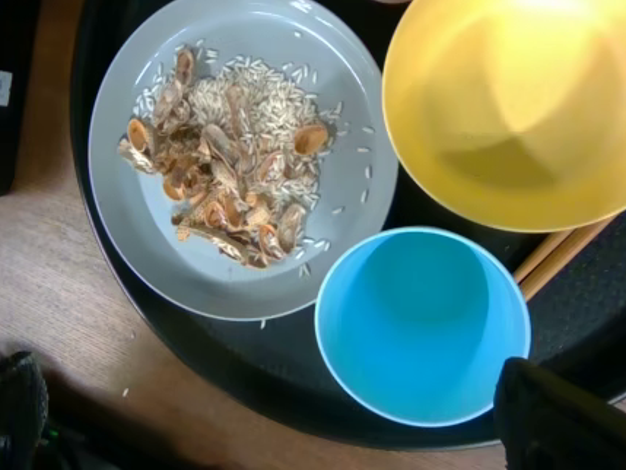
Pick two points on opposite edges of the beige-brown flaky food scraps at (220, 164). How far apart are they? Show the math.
Physical size ≈ 10.7 cm
Edge pixels: (191, 234), (264, 64)
Size in pixels = √((264 - 191)² + (234 - 64)²) = 185 px
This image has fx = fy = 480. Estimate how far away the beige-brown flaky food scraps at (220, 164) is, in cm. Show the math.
Depth = focal length · physical size / size in pixels = 480 · 10.7 / 185 = 27.8 cm
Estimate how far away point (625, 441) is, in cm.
6.2
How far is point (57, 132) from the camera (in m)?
0.334
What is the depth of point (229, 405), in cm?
30.8
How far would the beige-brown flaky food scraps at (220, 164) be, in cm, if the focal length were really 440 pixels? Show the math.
Depth = focal length · physical size / size in pixels = 440 · 10.7 / 185 = 25.4 cm
